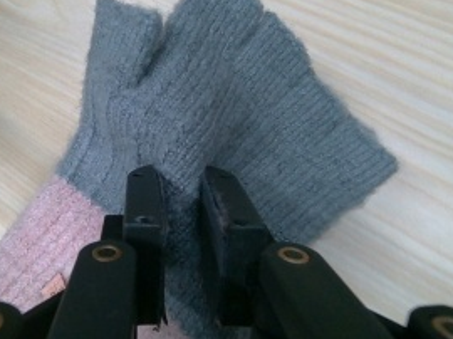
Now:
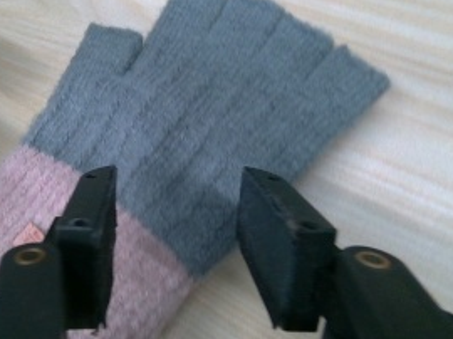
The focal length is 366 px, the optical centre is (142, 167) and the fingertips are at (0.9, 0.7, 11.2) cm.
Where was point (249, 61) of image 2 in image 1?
[267, 116]
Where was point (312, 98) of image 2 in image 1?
[321, 166]
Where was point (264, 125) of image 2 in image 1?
[268, 186]
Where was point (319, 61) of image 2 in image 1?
[330, 130]
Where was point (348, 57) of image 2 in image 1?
[358, 132]
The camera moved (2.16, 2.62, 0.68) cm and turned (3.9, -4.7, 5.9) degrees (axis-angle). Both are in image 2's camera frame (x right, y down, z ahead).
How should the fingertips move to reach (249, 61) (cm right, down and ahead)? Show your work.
Same point in image 1: (267, 116)
Lens distortion: small
With the camera's turn undone = (267, 116) rotated by (-3.9, 4.7, -5.9) degrees = (295, 126)
Disparity in y = 126 - 61 = 65 px
Pixels from centre = 126 - 167 = -41 px
Depth = (focal length · move down - pixels from centre · move ahead) / disparity = (366 · 2.62 - (-41) · 0.68) / 65 = (958.92 - (-27.88)) / 65 = 986.8 / 65 = 15.2 cm
Right of the camera = (x - centre x) · depth / focal length = (249 - 142) · 15.2 / 366 = 4.4 cm
Down from the camera = (y - centre y) · depth / focal length = (61 - 167) · 15.2 / 366 = -4.4 cm
From the fingertips = (right, down, depth) - fingertips = (4.4, -4.4, 15.2) - (0.9, 0.7, 11.2) = (3.5, -5.1, 4.0) cm
Between the fingers? no
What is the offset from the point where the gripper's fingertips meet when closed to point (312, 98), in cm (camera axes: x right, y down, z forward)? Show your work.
Same point in image 1: (321, 166)
Lens distortion: small
With the camera's turn undone = (321, 166) rotated by (-3.9, 4.7, -5.9) degrees = (360, 171)
Disparity in y = 171 - 98 = 73 px
Pixels from centre = 171 - 167 = 4 px
Depth = (focal length · move down - pixels from centre · move ahead) / disparity = (366 · 2.62 - 4 · 0.68) / 73 = (958.92 - 2.72) / 73 = 956.2 / 73 = 13.1 cm
Right of the camera = (x - centre x) · depth / focal length = (312 - 142) · 13.1 / 366 = 6.1 cm
Down from the camera = (y - centre y) · depth / focal length = (98 - 167) · 13.1 / 366 = -2.5 cm
From the fingertips = (right, down, depth) - fingertips = (6.1, -2.5, 13.1) - (0.9, 0.7, 11.2) = (5.2, -3.2, 1.9) cm
Between the fingers? no
